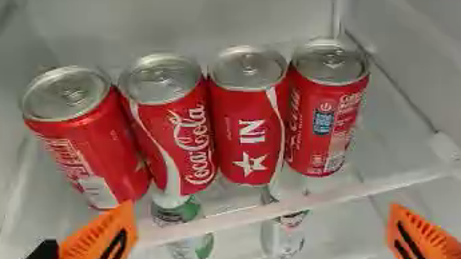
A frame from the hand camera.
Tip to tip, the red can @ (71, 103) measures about 107mm.
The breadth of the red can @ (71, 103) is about 53mm.
